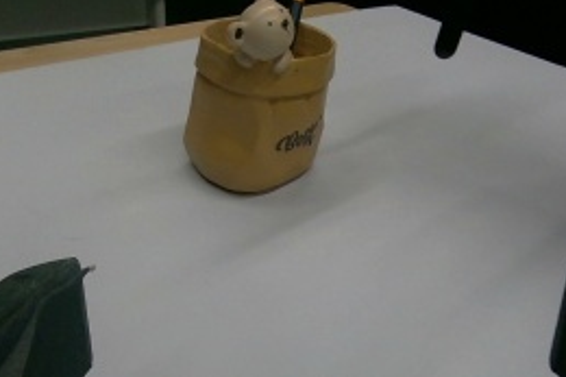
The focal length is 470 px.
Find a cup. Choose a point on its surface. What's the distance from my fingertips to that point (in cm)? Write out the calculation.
Where the fingertips would meet: pixel (313, 285), depth ~ 11.4 cm
Cup: pixel (253, 125), depth ~ 24.8 cm
Ahead = object depth - fingertip depth = 24.8 - 11.4 = 13.4 cm
Right of the fingertips ~ -2.0 cm
Down from the fingertips ~ -7.5 cm
Total distance = sqrt(ahead**2 + right**2 + down**2) = sqrt(13.4**2 + (-2.0)**2 + (-7.5)**2) = 15.5 cm
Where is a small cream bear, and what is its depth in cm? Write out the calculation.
Position in the image: (260, 33)
Edge pixels: (229, 32), (292, 32)
Span in the image = 292 - 229 = 63 px
Actual span ~ 2.9 cm
Distance = focal length * actual span / span in the image = 470 * 2.9 / 63 = 21.6 cm
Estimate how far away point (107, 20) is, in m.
1.662
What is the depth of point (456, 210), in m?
0.292
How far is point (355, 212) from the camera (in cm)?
27.8
